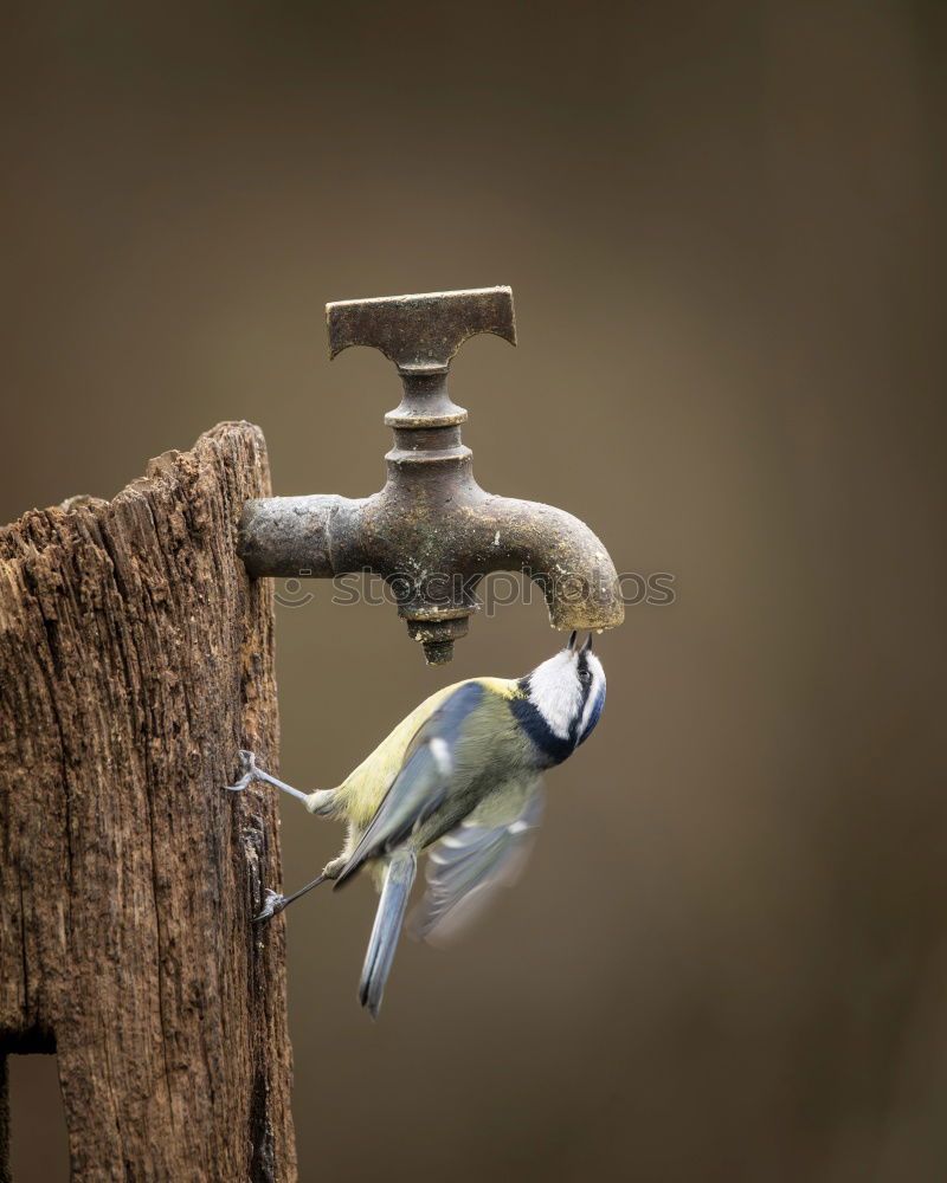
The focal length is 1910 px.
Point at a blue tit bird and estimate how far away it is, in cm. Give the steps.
Location: (451, 796)
Opposite edges: (266, 917), (590, 637)
Apparent size = √((590 - 266)² + (917 - 637)²) = 428 px
Physical size ≈ 12.1 cm
Distance from the camera = focal length · physical size / apparent size = 1910 · 12.1 / 428 = 54.0 cm
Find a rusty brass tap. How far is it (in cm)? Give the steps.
Location: (433, 493)
Opposite edges: (341, 302), (554, 625)
Apparent size = √((554 - 341)² + (625 - 302)²) = 387 px
Physical size ≈ 9.5 cm
Distance from the camera = focal length · physical size / apparent size = 1910 · 9.5 / 387 = 46.9 cm
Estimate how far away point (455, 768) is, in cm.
52.9
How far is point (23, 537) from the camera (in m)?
0.42
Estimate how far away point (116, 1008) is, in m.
0.43
